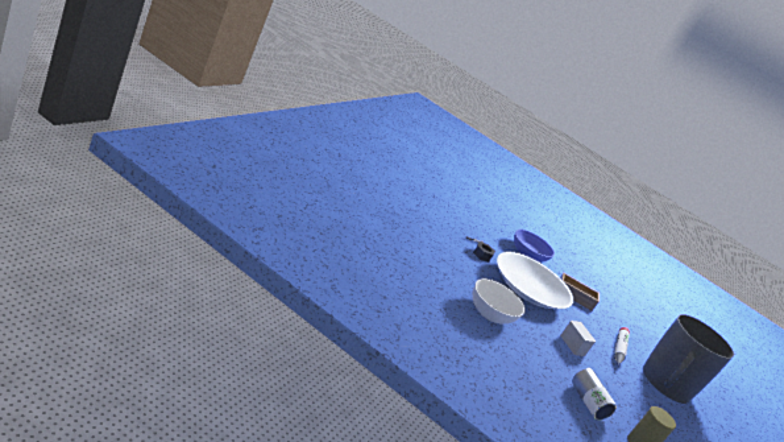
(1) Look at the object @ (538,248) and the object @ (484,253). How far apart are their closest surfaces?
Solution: 0.080 m
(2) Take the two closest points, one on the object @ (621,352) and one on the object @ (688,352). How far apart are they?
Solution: 0.034 m
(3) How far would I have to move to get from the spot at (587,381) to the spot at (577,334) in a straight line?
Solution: 0.115 m
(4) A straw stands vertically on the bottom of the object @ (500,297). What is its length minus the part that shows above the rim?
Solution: 0.029 m
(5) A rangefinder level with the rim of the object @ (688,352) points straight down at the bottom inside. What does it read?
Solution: 0.094 m
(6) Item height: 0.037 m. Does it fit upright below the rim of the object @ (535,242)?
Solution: Nope
